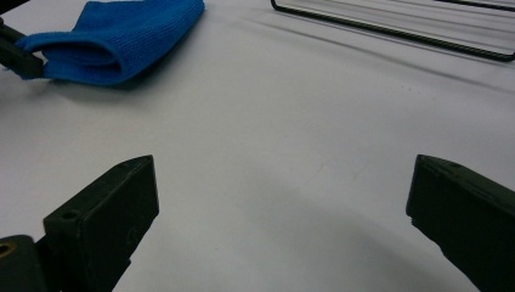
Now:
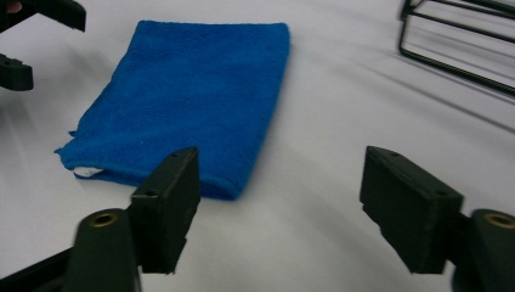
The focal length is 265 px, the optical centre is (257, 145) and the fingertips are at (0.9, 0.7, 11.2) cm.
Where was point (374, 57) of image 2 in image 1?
[257, 14]
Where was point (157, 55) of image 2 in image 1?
[101, 23]
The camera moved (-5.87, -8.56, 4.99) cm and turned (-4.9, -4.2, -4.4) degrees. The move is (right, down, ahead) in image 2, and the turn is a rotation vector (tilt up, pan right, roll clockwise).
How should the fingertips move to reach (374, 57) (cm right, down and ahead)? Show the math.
Match in image 1: (257, 14)
Lens distortion: small
Corrected for the turn = (257, 14) rotated by (4.9, 4.2, 4.4) degrees = (288, -15)
Parallax in x = 288 - 374 = -86 px
Pixels from centre = 288 - 257 = 31 px
Depth = (focal length * move right - pixels from centre * move ahead) / parallax = (265 * (-5.87) - 31 * 4.99) / (-86) = (-1555.55 - 154.69) / (-86) = -1710.24 / (-86) = 19.9 cm
Right of the camera: about 9.0 cm
Down from the camera: about -6.7 cm
From the fingertips = (right, down, depth) - fingertips = (9.0, -6.7, 19.9) - (0.9, 0.7, 11.2) = (8.1, -7.4, 8.7) cm
Between the fingers? no
